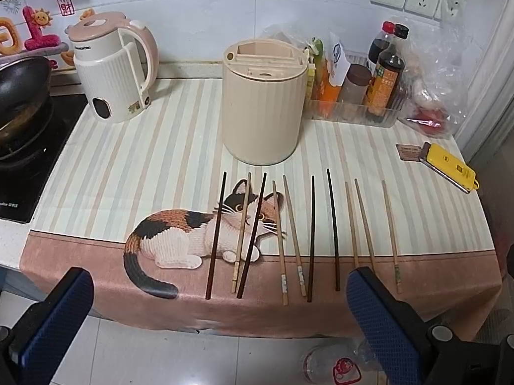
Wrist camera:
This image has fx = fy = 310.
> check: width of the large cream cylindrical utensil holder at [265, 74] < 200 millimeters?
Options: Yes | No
Yes
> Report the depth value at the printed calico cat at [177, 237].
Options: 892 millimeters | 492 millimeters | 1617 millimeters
492 millimeters
